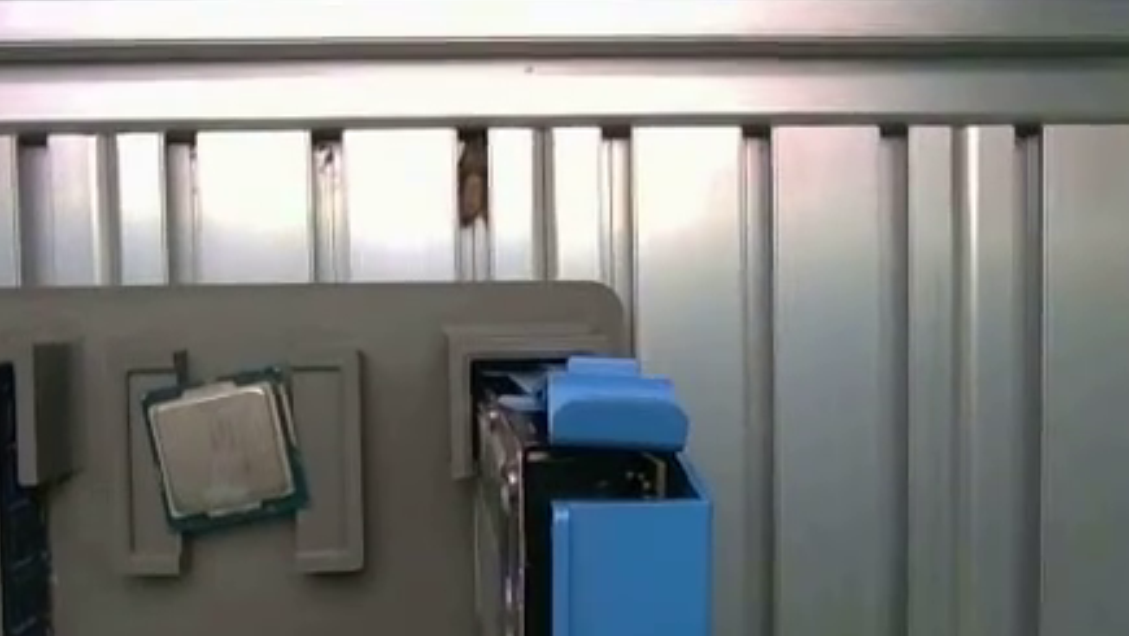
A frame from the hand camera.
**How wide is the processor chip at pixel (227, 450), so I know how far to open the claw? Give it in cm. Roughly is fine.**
4

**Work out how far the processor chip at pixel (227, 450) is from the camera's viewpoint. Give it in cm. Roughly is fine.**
26

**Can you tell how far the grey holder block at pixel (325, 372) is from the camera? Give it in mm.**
268

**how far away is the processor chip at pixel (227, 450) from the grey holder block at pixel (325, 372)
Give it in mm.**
32

